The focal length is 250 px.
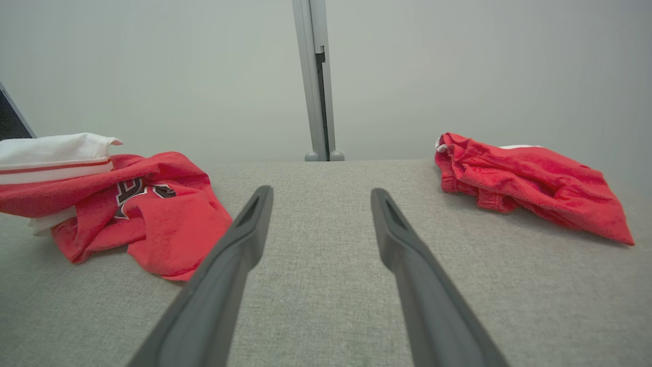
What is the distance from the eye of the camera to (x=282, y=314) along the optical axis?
0.581ft

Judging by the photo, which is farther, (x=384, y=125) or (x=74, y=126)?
(x=74, y=126)

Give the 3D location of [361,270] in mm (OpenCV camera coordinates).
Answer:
(30, 73, 202)

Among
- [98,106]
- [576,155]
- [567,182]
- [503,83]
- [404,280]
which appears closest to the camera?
[404,280]

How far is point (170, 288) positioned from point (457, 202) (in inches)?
11.21

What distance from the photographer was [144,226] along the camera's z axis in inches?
9.41

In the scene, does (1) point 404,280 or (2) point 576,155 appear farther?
(2) point 576,155

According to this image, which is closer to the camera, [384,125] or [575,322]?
[575,322]

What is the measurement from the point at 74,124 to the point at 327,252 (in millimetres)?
1006

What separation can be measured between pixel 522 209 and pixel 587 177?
0.066 m

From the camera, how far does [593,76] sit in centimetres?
50.2

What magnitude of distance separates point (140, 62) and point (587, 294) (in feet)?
2.954

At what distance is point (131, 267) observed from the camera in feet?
0.737

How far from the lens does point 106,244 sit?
0.768 ft

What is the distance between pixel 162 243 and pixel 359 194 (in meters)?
0.202

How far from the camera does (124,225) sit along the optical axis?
242mm

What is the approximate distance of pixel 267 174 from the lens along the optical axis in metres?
0.365

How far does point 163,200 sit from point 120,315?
3.95 inches

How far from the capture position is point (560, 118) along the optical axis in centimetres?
55.5

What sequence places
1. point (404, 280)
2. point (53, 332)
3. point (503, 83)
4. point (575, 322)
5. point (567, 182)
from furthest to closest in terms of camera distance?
point (503, 83) → point (567, 182) → point (53, 332) → point (575, 322) → point (404, 280)

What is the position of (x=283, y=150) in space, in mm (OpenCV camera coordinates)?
(-114, -86, 702)

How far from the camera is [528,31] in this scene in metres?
0.482

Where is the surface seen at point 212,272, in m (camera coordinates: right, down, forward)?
(-0.030, 0.025, 0.066)
